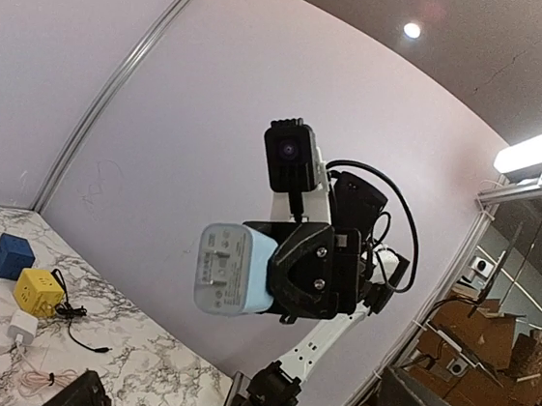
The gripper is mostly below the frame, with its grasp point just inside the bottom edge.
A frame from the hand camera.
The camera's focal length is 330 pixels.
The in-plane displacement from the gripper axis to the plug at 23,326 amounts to 0.311 m to the left and 0.208 m down.
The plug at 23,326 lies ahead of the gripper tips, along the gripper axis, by 0.222 m.
